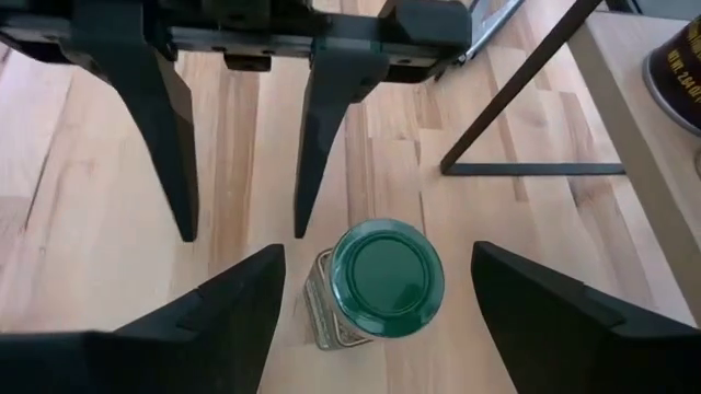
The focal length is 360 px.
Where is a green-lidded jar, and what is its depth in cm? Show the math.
Pixel: (376, 282)
Opposite edges: (362, 224), (385, 337)
Size in pixels = √((385 − 362)² + (337 − 224)²) = 115 px
Real size ≈ 4.2 cm
Depth = focal length × real size / size in pixels = 360 × 4.2 / 115 = 13.1 cm
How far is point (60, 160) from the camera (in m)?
0.237
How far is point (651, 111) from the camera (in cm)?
13.7
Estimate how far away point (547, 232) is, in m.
0.284
